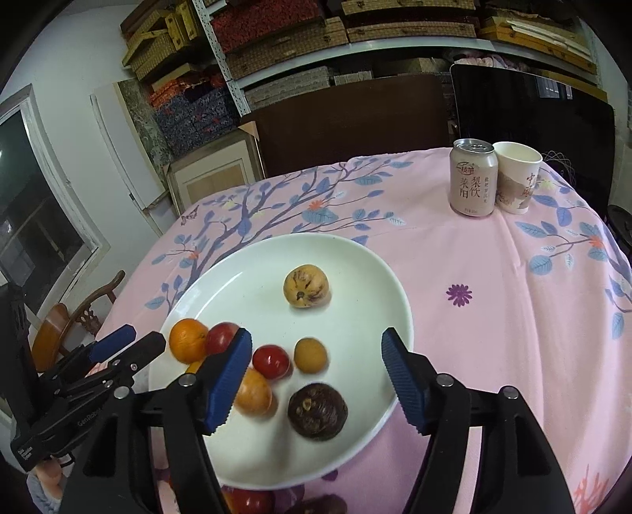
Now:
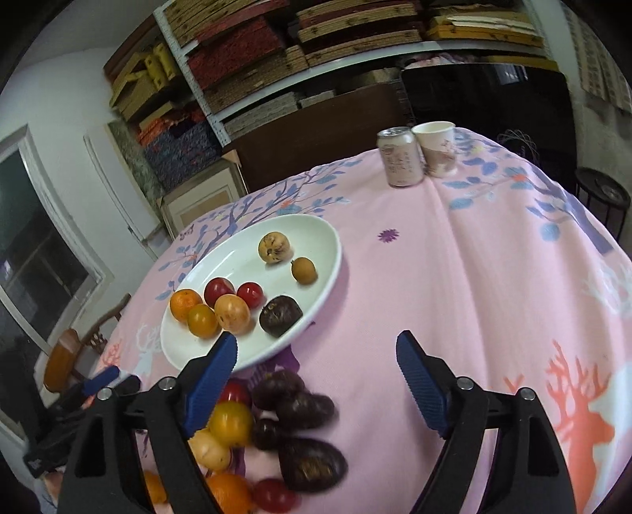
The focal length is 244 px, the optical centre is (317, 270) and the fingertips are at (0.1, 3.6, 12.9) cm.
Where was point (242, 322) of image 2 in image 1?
[262, 411]
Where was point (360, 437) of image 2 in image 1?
out of view
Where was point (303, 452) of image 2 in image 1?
out of view
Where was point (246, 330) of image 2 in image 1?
[266, 417]
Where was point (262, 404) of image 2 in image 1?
out of view
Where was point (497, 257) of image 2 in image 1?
[574, 357]
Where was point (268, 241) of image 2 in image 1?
[301, 281]
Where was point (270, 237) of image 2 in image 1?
[304, 276]
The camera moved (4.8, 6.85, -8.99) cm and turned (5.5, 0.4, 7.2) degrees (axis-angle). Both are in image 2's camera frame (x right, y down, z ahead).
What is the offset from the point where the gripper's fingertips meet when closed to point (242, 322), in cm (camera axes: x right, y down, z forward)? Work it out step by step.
Same point in image 1: (262, 411)
Lens distortion: too large to triangulate
Depth ≈ 23.4 cm
Right of the camera ≈ -7.5 cm
Down from the camera ≈ 5.3 cm
From the fingertips = (right, down, depth) − fingertips = (-7.5, 5.3, 23.4) − (0.1, 3.6, 12.9) = (-7.6, 1.7, 10.5) cm
Between the fingers? no
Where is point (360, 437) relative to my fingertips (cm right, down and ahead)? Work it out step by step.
Same point in image 1: out of view, so can't triangulate
Depth ≈ 14.0 cm
Right of the camera ≈ 3.0 cm
Down from the camera ≈ 11.7 cm
From the fingertips = (right, down, depth) − fingertips = (3.0, 11.7, 14.0) − (0.1, 3.6, 12.9) = (2.9, 8.1, 1.1) cm
Between the fingers? no
